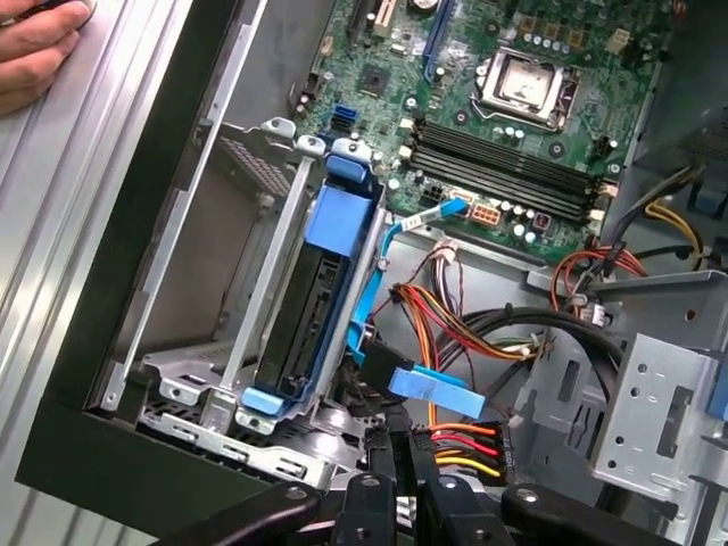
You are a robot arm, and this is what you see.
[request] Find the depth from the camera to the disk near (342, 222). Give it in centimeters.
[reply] 19.6 cm, roughly.
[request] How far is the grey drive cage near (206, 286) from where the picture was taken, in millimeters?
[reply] 298 mm or so.
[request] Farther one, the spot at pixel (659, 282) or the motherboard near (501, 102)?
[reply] The motherboard near (501, 102), by depth.
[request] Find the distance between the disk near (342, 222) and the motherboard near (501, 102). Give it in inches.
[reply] approx 8.2 in
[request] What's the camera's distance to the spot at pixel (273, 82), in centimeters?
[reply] Its depth is about 29.5 cm.
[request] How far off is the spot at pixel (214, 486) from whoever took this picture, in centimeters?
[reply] About 17.6 cm.
